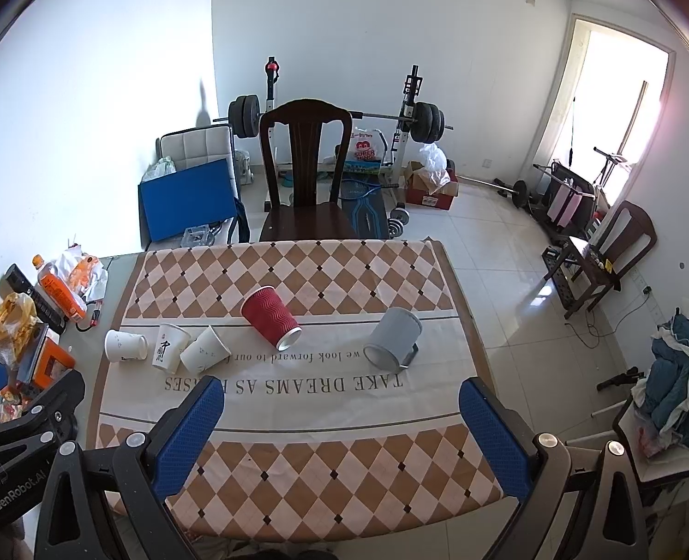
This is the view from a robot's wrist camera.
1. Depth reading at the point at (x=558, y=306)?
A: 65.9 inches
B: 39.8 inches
A: 65.9 inches
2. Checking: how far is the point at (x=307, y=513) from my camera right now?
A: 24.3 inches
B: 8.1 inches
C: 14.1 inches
C: 14.1 inches
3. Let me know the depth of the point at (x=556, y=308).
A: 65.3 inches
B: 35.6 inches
A: 65.3 inches
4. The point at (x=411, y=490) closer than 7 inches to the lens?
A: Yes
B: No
B: No
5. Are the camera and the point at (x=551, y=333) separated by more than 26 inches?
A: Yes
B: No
A: Yes
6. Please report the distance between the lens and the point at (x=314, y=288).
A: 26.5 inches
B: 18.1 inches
A: 26.5 inches
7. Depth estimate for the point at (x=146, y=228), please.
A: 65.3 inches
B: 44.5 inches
B: 44.5 inches
